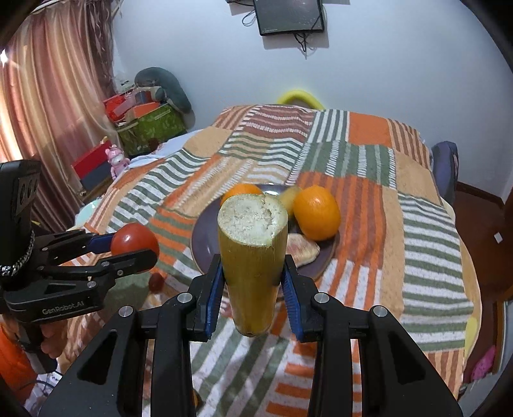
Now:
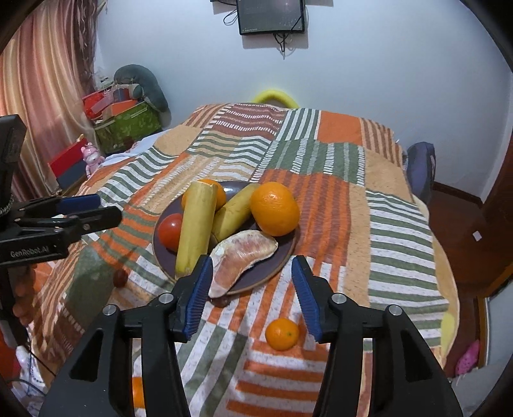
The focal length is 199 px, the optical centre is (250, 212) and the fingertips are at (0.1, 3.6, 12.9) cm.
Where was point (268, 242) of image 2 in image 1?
[310, 246]
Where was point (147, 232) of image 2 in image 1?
[183, 235]
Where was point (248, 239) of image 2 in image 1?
[292, 243]
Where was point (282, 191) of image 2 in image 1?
[325, 196]
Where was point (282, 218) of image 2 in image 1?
[326, 223]
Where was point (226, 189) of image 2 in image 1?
[265, 193]
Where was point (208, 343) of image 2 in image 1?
[251, 347]
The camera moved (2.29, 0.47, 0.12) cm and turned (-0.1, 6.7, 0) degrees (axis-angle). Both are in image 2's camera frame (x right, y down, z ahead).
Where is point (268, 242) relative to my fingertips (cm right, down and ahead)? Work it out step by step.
Same point in image 1: (310, 246)
Lens distortion: too large to triangulate
Depth by eye ≈ 23.6 cm
Right of the camera = (x - centre x) · depth / focal length = (268 - 250) · 23.6 / 199 = 2.1 cm
Down from the camera = (y - centre y) · depth / focal length = (242 - 212) · 23.6 / 199 = 3.6 cm
From the fingertips = (right, down, depth) - fingertips = (2.1, 3.6, 23.6) - (0.1, 3.6, 12.9) = (2.0, 0.0, 10.7) cm
Would the fingertips close on that exact spot? no
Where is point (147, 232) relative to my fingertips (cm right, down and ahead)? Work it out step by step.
Same point in image 1: (183, 235)
Lens distortion: too large to triangulate
Depth by eye ≈ 27.1 cm
Right of the camera ≈ -15.7 cm
Down from the camera ≈ 3.0 cm
From the fingertips = (right, down, depth) - fingertips = (-15.7, 3.0, 27.1) - (0.1, 3.6, 12.9) = (-15.8, -0.6, 14.2) cm
Would the fingertips close on that exact spot? no
